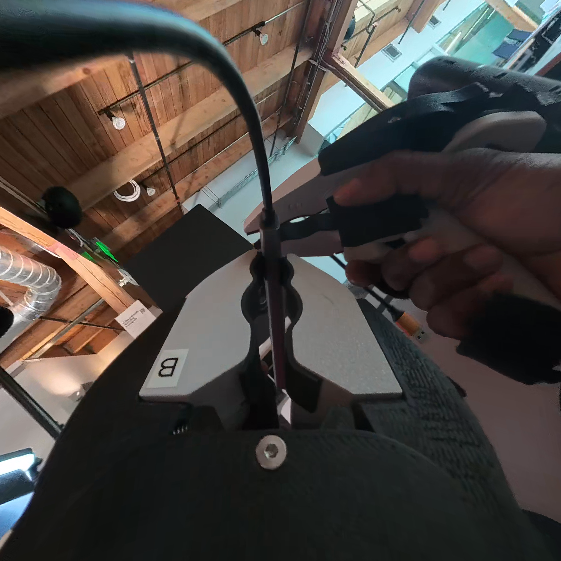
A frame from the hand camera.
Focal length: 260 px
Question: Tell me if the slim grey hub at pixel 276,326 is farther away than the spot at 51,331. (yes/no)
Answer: No

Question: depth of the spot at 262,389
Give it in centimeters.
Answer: 47.6 centimeters

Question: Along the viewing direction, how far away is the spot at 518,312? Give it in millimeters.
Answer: 113 millimeters

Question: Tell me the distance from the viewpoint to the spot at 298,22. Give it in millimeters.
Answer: 3811 millimeters

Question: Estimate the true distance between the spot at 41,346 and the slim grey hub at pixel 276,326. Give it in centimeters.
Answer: 549.6 centimeters

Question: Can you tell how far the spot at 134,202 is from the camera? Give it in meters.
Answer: 3.975 meters

